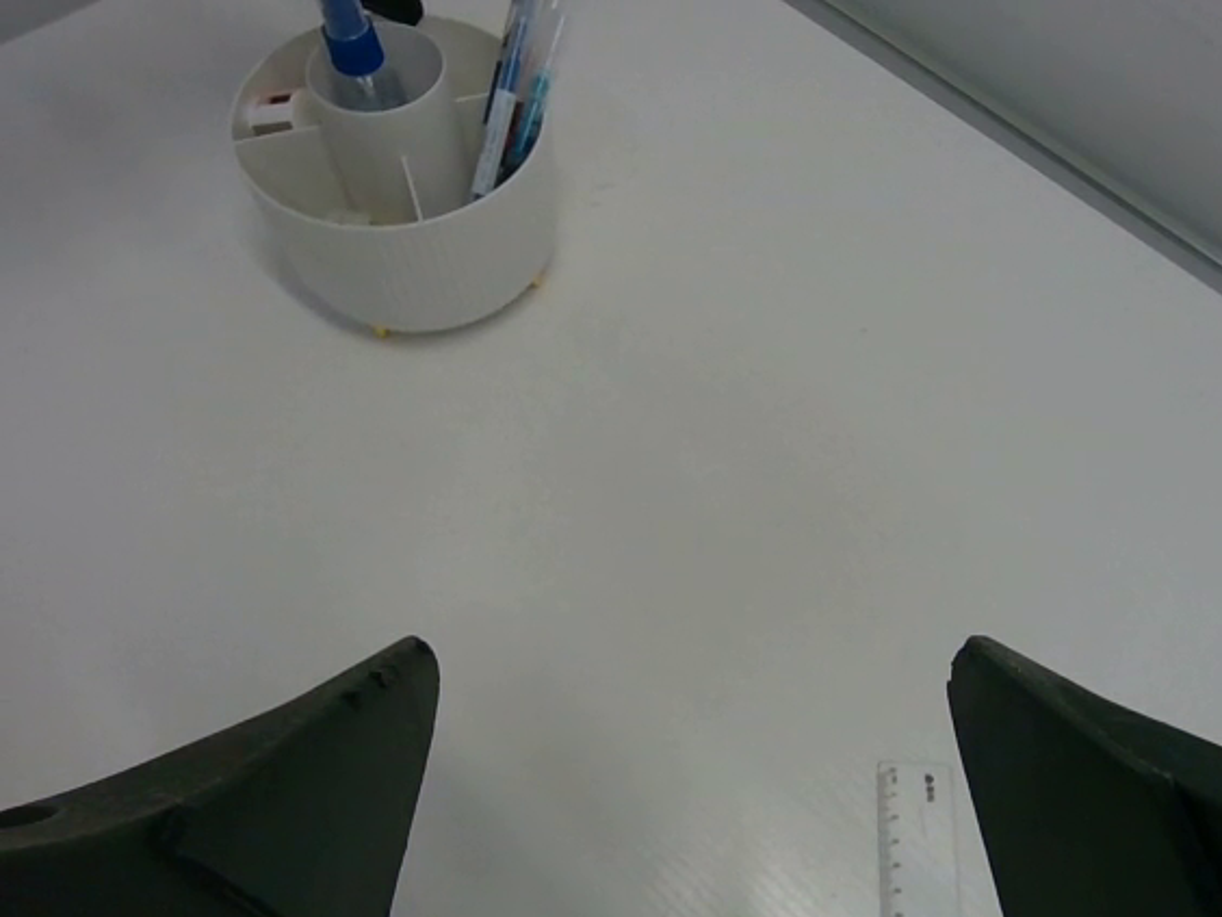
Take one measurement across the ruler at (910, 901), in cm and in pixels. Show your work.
Real size ≈ 3.2 cm
Opposite edges: (882, 903), (957, 900)
Size in the image = √((957 - 882)² + (903 - 900)²) = 75 px
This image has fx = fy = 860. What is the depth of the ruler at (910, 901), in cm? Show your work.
Distance = focal length × real size / size in the image = 860 × 3.2 / 75 = 36.7 cm
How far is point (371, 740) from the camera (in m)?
0.118
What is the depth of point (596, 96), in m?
0.550
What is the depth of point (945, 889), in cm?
35.8
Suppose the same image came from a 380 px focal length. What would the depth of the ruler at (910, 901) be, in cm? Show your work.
Distance = focal length × real size / size in the image = 380 × 3.2 / 75 = 16.2 cm
